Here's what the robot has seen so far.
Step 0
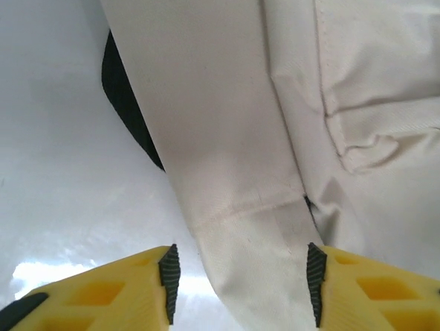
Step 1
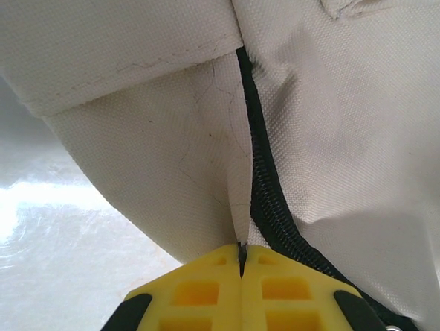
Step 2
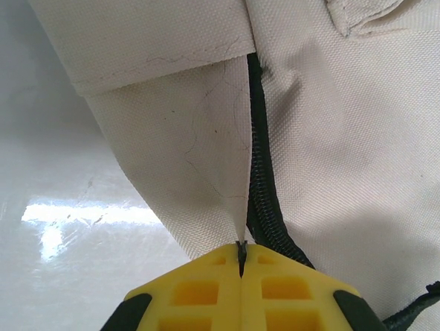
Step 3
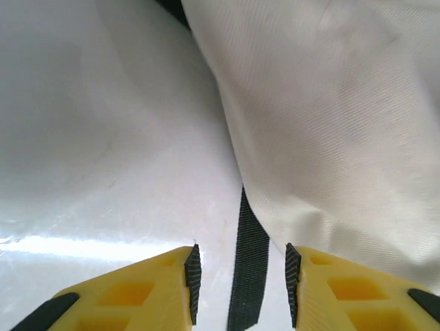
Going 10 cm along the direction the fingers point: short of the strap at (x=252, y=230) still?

No

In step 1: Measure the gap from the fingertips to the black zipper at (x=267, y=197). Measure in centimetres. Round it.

2 cm

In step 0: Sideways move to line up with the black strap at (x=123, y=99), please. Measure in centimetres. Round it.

Left: 5 cm

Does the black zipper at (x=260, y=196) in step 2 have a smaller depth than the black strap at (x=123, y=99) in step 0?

Yes

